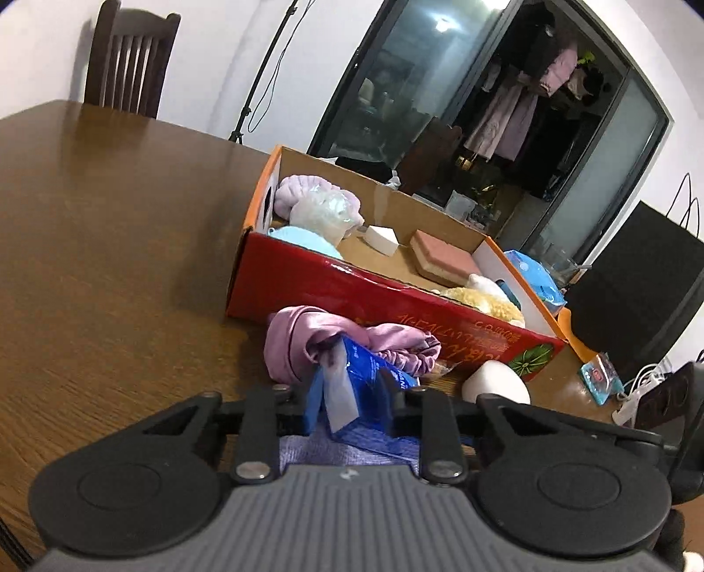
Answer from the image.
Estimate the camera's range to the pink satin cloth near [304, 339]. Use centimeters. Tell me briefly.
Close to 16.8 cm.
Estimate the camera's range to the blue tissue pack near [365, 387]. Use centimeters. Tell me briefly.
Close to 14.3 cm.
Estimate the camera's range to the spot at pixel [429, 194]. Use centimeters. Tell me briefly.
Close to 346.9 cm.
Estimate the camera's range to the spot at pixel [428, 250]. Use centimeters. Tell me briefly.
Close to 39.6 cm.
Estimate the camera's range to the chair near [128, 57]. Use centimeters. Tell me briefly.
Close to 50.1 cm.
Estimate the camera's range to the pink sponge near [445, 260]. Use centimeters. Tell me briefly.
Close to 39.6 cm.
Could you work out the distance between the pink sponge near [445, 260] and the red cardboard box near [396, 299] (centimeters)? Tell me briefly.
Somewhere around 20.6 cm.
